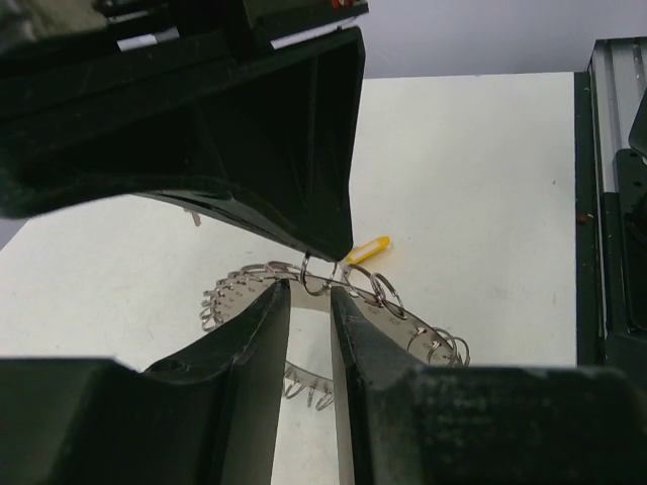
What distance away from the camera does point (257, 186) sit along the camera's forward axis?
10.6cm

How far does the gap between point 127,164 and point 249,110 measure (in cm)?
3.9

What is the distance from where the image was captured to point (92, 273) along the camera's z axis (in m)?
0.479

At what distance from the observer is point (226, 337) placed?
91mm

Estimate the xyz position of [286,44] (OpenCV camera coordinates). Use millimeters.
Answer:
(-8, -47, 92)

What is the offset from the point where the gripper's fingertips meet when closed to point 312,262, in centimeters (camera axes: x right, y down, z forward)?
(-0.4, -0.2, 26.0)

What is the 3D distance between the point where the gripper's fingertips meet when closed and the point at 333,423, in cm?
20.1

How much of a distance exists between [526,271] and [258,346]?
1.063 ft

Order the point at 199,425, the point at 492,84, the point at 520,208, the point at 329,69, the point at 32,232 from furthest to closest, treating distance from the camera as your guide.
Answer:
the point at 32,232, the point at 492,84, the point at 520,208, the point at 329,69, the point at 199,425

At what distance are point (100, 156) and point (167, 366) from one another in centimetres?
3.9

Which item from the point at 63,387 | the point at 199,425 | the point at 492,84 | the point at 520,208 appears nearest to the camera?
the point at 63,387

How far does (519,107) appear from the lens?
0.471 meters

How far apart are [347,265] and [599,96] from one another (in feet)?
1.171

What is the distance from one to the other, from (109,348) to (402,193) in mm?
349

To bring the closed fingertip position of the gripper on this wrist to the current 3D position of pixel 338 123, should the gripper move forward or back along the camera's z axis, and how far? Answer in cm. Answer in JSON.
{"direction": "back", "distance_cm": 2.0}

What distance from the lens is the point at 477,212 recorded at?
0.396 meters

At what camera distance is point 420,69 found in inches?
23.52

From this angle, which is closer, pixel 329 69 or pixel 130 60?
pixel 130 60

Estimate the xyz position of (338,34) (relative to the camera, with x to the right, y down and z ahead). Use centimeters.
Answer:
(0.4, -5.6, 10.4)

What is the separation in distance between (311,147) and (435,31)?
21.06 inches

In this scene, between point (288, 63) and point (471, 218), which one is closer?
point (288, 63)

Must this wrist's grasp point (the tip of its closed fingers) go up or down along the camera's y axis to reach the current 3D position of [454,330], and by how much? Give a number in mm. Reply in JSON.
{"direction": "down", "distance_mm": 53}

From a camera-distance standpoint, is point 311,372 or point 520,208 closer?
point 311,372

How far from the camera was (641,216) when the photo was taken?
32.7cm

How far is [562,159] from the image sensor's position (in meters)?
0.410

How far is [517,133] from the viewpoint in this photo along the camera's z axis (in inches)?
17.61

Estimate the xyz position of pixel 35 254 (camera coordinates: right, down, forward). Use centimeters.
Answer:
(-38.2, 1.0, 52.6)
